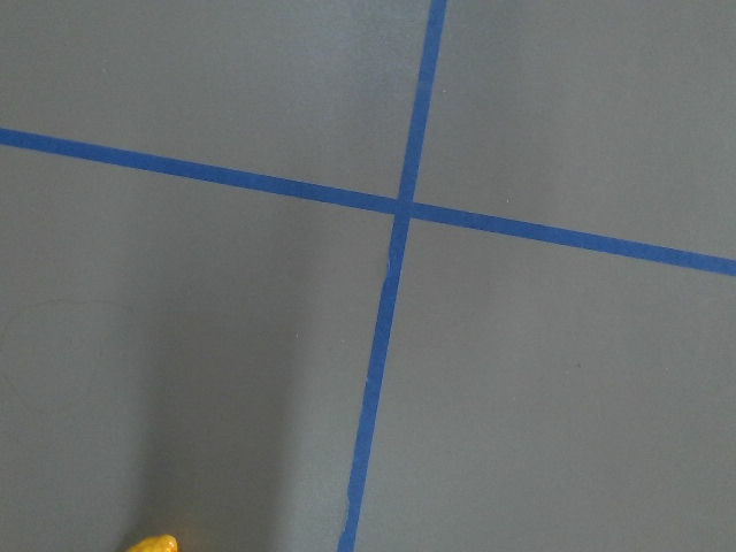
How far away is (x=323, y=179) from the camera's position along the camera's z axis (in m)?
0.334

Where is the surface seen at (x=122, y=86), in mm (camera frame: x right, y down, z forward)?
(-153, -117, 331)

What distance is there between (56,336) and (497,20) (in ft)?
1.118

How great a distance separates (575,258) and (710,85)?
143 millimetres

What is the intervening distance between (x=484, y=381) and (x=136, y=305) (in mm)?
223

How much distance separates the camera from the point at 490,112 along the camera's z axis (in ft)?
1.107

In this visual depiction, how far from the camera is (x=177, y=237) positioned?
33.1 centimetres

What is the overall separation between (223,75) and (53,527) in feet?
0.984

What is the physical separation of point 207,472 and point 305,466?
61 millimetres

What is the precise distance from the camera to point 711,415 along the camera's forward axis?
0.338 m

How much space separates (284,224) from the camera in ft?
1.092

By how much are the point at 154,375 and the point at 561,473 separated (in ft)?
0.861

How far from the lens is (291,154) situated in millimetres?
333

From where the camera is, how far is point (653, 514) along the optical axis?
33.6 cm

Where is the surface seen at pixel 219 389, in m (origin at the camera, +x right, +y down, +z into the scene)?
(-0.093, 0.072, 0.330)

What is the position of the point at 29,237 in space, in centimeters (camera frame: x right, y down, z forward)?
(-21.0, -2.3, 32.8)

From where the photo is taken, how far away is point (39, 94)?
0.329m

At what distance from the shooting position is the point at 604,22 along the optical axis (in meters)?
0.340
